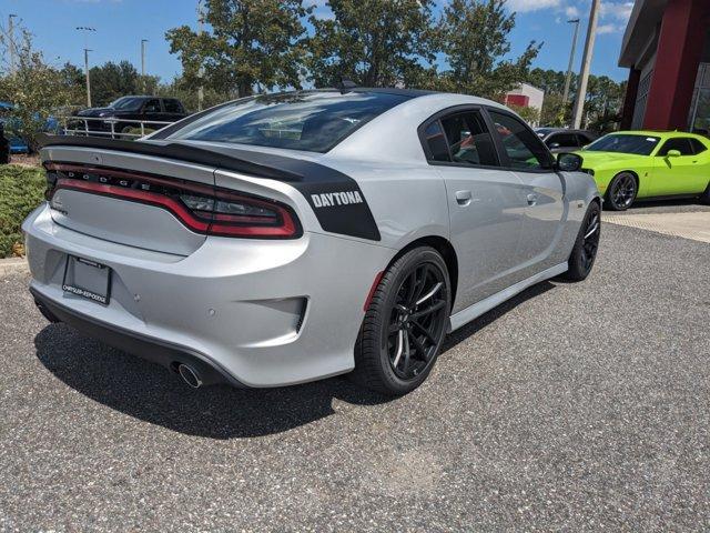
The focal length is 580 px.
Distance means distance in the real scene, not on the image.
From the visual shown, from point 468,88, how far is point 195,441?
83.7 ft

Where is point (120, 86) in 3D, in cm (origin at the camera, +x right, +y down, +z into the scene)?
(-3133, -2407, 7762)

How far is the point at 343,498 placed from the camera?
86.7 inches

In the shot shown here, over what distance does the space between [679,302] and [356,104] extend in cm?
350

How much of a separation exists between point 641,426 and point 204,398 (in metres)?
2.16

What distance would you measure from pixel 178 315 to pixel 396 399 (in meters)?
1.27

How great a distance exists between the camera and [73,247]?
2523mm

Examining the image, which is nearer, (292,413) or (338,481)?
(338,481)

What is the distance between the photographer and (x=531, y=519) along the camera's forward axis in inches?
84.8

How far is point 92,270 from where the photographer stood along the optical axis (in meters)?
2.47

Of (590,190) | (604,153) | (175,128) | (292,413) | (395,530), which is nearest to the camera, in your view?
(395,530)

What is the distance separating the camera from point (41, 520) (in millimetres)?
2002

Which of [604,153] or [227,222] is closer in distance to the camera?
[227,222]

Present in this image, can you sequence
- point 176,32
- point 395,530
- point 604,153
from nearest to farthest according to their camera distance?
point 395,530 → point 604,153 → point 176,32

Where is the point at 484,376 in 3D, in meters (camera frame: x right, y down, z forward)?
(0.73, 0.62, 3.29)

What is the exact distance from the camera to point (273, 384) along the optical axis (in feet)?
7.61

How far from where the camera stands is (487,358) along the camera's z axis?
3.55 metres

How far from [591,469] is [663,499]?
0.93ft

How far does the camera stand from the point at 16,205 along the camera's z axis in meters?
5.80

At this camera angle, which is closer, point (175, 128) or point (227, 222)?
point (227, 222)

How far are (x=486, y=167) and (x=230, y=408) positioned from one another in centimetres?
200

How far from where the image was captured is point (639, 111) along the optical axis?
27344 mm

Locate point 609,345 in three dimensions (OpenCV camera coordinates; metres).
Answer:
(1.70, 0.53, 3.88)
